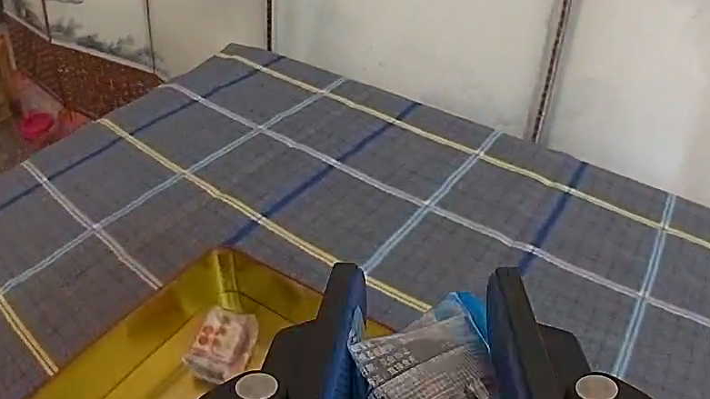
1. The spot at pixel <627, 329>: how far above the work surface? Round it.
0.00 metres.
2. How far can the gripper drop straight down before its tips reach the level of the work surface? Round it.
0.22 metres.
